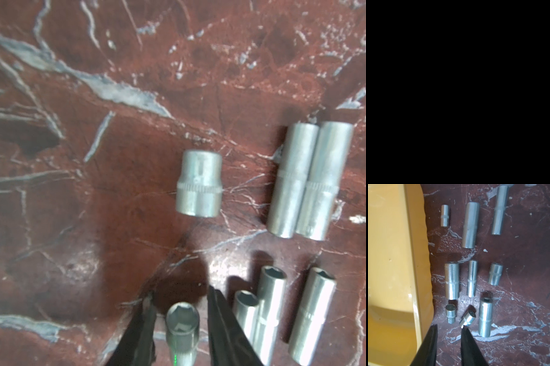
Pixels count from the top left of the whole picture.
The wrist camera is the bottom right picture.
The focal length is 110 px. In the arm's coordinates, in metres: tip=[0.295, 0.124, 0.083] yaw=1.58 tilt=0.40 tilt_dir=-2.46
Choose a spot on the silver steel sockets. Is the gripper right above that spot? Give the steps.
Silver steel sockets: at (470, 225)
Going straight down, the gripper lands at: (461, 296)
Gap right in the picture ≈ 0.011 m
Gap up in the picture ≈ 0.090 m
Picture right, in the arm's axes = (cos(yaw), sin(yaw)) = (cos(1.58), sin(1.58)) = (-0.009, 1.000)
Picture up, in the arm's axes = (-sin(yaw), cos(yaw)) = (-1.000, -0.009)
Move = gap right × picture right + gap up × picture up = 0.011 × (-0.009, 1.000) + 0.090 × (-1.000, -0.009) = (-0.090, 0.010) m
New position = tip + move = (0.295, 0.124) + (-0.090, 0.010) = (0.205, 0.134) m
Length of the move = √((-0.090)² + 0.010²) = 0.091 m
Lined up (within 0.02 m)? 0.091 ≥ 0.02, so no
